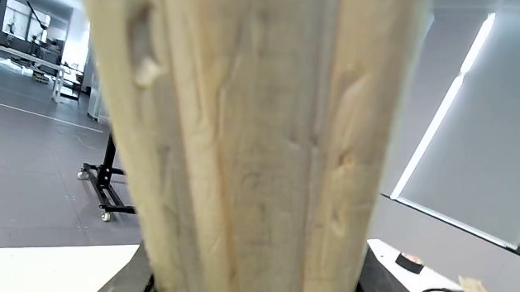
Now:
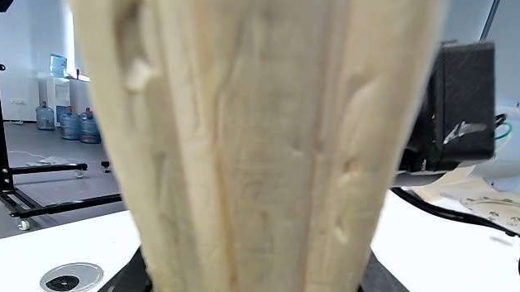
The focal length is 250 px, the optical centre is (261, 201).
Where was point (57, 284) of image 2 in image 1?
out of view
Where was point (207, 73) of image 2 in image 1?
moved
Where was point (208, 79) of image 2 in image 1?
moved
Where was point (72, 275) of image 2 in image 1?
hidden
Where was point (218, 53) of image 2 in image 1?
moved
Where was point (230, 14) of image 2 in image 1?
moved
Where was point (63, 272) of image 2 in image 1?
hidden
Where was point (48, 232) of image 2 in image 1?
hidden
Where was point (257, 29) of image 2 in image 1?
moved
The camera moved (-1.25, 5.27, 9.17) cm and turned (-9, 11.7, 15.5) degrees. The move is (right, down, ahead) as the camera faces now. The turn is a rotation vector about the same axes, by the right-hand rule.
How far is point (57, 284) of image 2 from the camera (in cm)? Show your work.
Match in image 1: out of view, so can't triangulate
Estimated depth ≈ 25.8 cm
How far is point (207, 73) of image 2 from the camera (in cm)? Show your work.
Match in image 1: it moved, so can't triangulate
Estimated depth ≈ 3.6 cm
